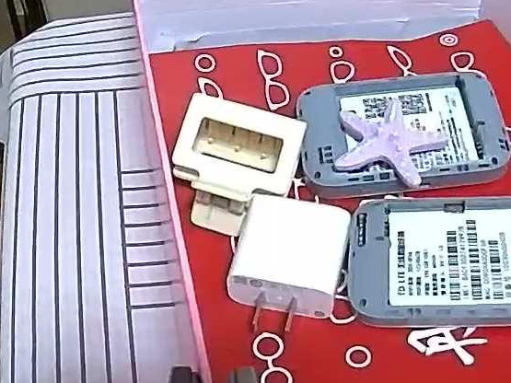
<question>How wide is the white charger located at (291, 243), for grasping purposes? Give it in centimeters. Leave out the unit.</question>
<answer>4.2</answer>
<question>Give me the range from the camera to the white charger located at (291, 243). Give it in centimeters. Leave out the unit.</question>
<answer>26.9</answer>
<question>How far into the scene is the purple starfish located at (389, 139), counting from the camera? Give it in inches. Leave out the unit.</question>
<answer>11.6</answer>
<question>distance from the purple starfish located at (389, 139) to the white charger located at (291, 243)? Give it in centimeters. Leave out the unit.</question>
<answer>7.0</answer>
